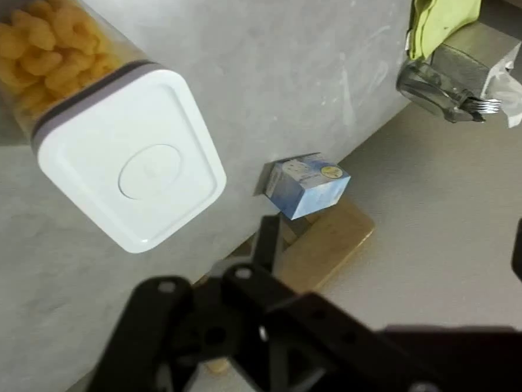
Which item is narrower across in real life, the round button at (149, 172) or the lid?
The round button.
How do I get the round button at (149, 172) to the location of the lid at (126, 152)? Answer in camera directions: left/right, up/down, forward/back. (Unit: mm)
6 millimeters to the left, 13 millimeters up and 25 millimeters back.
